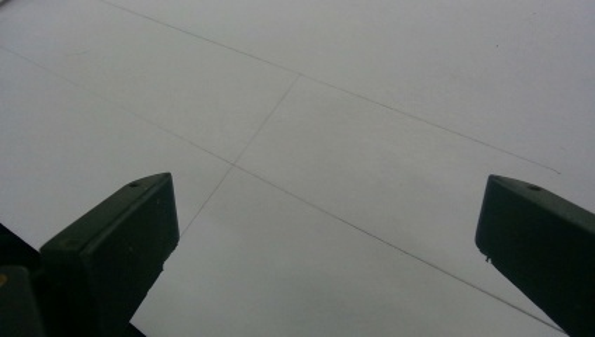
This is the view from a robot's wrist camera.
> How far into the scene is point [94, 219], counting from the camera? Roughly is fine.
0.06 m.
> Need the closer of point [385, 288] and point [560, 243] to the camera.
Point [560, 243].
> Check if point [65, 190] is closer to camera than point [421, 25].
Yes.
> what depth is point [446, 246] at
Roughly is fine.
0.18 m.
> What depth would a depth sensor at the camera report for point [379, 218]? Roughly is fine.
0.19 m.
> Point [421, 25] to point [446, 246], how far? Roughly is fine.
0.19 m.
